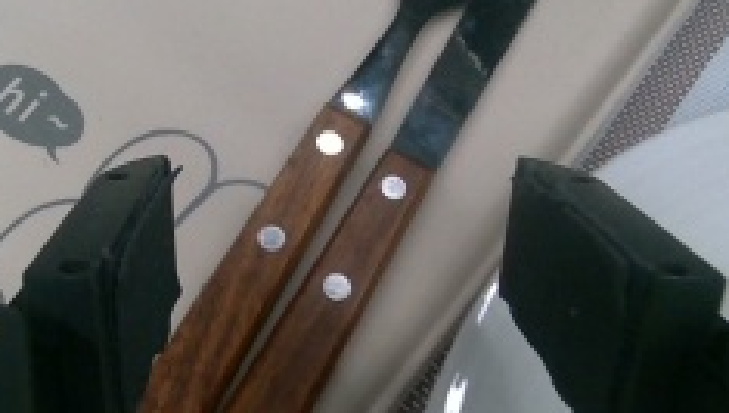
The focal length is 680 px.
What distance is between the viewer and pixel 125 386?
7.3 centimetres

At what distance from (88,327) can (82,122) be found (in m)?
0.11

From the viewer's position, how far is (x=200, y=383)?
130 mm

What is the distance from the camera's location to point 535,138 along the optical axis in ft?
0.56

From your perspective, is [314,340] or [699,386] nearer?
[699,386]

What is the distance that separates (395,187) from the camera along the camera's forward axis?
15.3cm

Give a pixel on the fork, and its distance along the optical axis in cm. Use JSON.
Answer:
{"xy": [404, 23], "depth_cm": 18.0}

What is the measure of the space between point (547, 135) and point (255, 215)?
2.95 inches

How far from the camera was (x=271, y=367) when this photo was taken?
0.13 metres

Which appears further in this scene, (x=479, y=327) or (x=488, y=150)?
(x=488, y=150)

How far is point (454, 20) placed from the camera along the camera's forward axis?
184 mm

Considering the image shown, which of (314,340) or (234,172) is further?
(234,172)

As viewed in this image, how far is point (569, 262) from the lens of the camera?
8.3 cm

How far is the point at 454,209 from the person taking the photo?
160 millimetres

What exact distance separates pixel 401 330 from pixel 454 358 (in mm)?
32

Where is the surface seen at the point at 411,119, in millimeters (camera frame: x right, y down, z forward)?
(11, -21, 165)

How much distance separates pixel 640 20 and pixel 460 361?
12.0 cm

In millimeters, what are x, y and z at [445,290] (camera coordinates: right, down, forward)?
(17, 18, 150)
